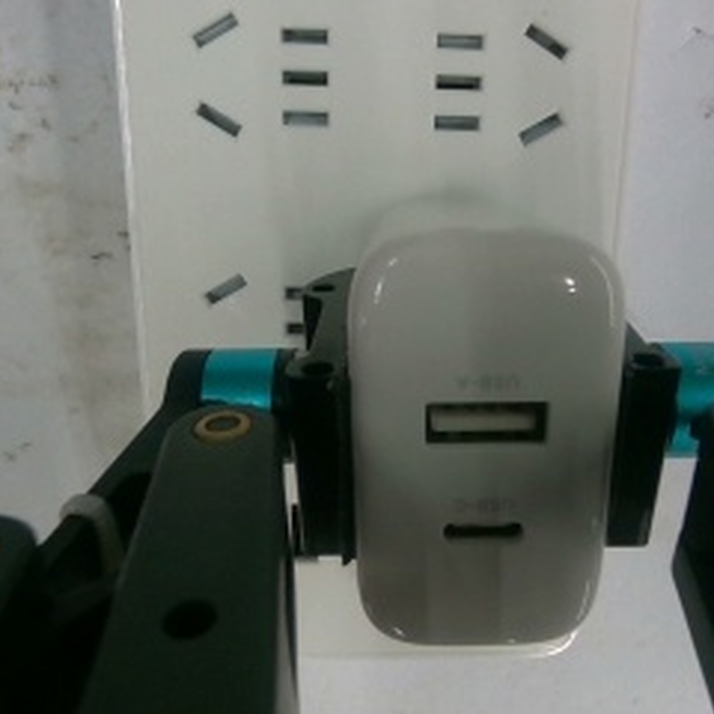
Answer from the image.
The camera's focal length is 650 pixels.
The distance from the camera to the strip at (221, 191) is 10.6 centimetres.
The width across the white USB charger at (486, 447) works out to 3.3 centimetres.
